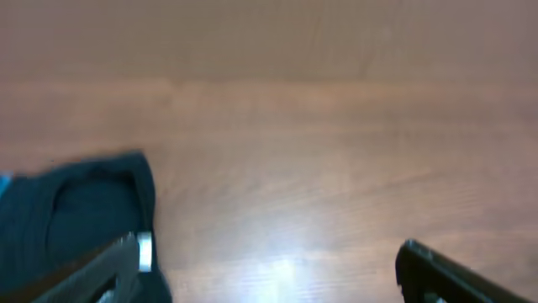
Input: Straight-line check: does the black garment seen at <73, 207> lie more than 0.1 m from the fingertips?
Output: Yes
Input: What sideways direction in this view does the small white tag need to be moved for it to be in line with the gripper?
Output: Right
